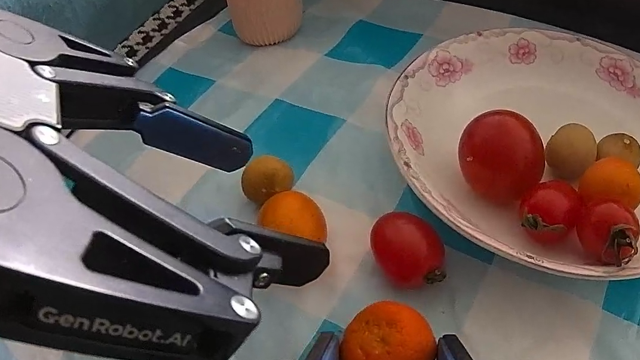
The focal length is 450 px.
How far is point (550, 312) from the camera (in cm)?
18.9
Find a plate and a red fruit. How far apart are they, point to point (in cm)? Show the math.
Plate: pixel (555, 78), depth ≈ 26.0 cm
Red fruit: pixel (551, 207), depth ≈ 18.1 cm
Offset across the image ≈ 9.9 cm
Depth offset = 26.0 - 18.1 = 7.9 cm
Straight-line distance = √(offset across the image² + depth offset²) = √(9.9² + 7.9²) = 12.7 cm
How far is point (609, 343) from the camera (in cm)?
17.7
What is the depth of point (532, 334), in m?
0.184
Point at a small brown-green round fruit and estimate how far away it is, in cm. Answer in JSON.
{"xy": [571, 148], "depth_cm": 20.6}
